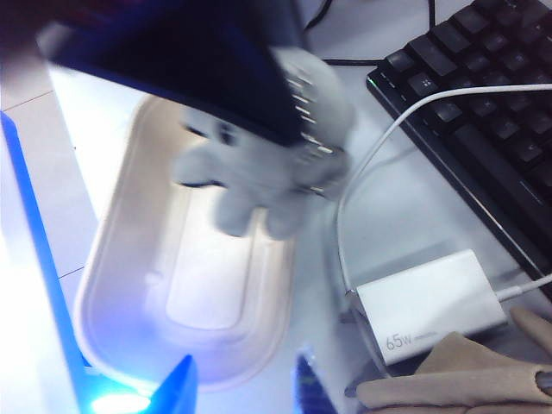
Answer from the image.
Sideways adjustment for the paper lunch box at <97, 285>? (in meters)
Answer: 0.094 left
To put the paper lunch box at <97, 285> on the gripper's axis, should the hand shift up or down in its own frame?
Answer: down
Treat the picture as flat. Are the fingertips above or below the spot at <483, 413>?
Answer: above
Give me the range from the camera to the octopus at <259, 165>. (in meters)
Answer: 0.150
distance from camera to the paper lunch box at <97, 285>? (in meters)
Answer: 0.218
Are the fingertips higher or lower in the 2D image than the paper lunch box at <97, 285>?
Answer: lower
